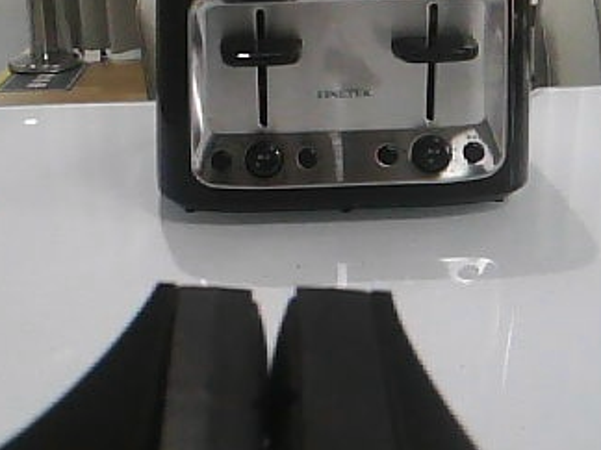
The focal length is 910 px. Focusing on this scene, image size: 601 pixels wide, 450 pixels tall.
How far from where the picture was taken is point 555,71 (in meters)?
1.29

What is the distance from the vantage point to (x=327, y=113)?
24.45 inches

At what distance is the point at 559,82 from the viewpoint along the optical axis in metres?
1.29

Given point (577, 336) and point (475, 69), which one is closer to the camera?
point (577, 336)

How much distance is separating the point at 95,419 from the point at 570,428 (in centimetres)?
38.0

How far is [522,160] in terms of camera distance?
2.127 ft

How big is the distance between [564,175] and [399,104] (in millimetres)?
179

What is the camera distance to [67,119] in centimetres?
87.1

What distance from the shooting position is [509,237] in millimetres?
620

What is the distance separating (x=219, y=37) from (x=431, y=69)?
0.474 ft

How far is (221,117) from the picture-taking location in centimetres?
61.7

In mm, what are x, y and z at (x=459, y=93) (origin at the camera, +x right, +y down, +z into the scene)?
(109, -90, 622)

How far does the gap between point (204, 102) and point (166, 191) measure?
0.07 metres

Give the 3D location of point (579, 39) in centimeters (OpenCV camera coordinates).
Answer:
(40.4, -26.9, 131.6)

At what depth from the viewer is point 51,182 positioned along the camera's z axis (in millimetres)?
722

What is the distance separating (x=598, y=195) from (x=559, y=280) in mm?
148

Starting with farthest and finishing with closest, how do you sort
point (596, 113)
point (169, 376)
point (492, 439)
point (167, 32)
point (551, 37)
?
1. point (551, 37)
2. point (596, 113)
3. point (167, 32)
4. point (492, 439)
5. point (169, 376)

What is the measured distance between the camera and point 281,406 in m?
0.10

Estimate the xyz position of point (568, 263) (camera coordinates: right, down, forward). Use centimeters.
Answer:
(16.8, 2.4, 58.2)

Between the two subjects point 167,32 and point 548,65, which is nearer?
point 167,32

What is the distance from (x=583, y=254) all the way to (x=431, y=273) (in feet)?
0.34

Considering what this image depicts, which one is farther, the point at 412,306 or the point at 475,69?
the point at 475,69

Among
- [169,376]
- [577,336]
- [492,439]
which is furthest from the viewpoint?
[577,336]
